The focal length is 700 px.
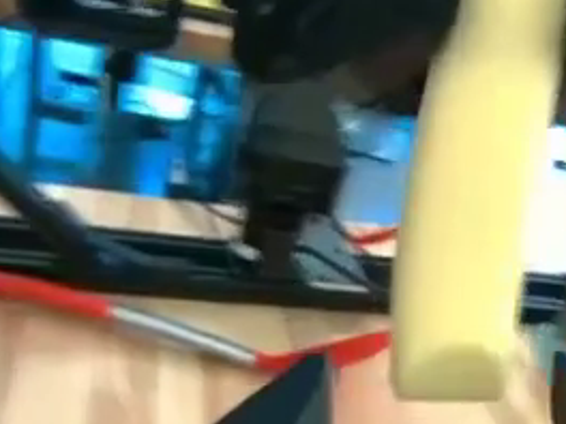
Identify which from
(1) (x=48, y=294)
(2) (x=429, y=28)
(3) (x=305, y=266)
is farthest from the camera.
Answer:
(3) (x=305, y=266)

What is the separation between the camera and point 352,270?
23.83 inches

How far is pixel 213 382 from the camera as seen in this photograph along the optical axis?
18.98 inches

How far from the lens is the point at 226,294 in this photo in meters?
0.57

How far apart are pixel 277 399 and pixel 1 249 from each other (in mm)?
517

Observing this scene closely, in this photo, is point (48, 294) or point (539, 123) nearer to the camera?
point (539, 123)

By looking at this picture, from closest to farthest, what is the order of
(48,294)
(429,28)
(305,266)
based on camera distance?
(429,28)
(48,294)
(305,266)

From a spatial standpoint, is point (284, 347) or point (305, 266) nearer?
point (284, 347)

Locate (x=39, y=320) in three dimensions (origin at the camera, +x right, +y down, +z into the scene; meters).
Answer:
(-0.167, 0.077, 0.513)

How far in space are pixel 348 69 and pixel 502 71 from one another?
32mm

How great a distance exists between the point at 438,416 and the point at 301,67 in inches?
15.99

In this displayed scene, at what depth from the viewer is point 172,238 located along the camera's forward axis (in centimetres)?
61.7

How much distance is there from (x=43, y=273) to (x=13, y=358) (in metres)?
0.10

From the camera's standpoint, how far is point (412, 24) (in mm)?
100

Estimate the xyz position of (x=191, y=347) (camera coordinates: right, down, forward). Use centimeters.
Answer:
(-6.4, 9.8, 51.2)

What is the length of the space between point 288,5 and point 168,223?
0.54 meters

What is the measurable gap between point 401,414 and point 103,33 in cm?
38.3

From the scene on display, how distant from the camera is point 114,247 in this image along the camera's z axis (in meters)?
0.57

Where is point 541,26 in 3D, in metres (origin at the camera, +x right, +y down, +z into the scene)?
(0.036, -0.026, 0.094)

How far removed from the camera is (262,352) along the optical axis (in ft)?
1.72

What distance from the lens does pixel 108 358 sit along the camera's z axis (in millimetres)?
487

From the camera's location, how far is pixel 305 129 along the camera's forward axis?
1.707 feet
